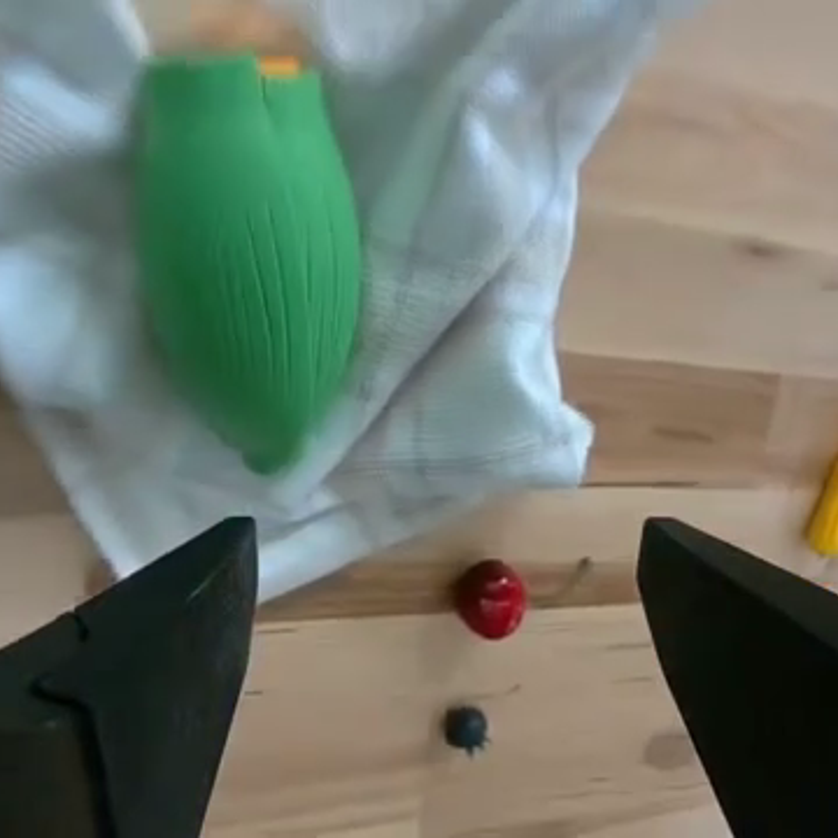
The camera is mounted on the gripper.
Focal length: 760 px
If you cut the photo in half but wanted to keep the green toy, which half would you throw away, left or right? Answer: right
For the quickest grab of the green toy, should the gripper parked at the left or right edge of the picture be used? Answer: left
